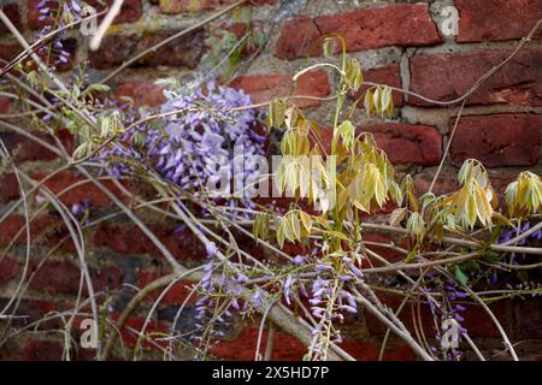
Measured along its longest side, the red brick near [359, 30] is about 0.21 m.
The z-distance from the camera to the red brick near [359, 30] is 1.73 m.
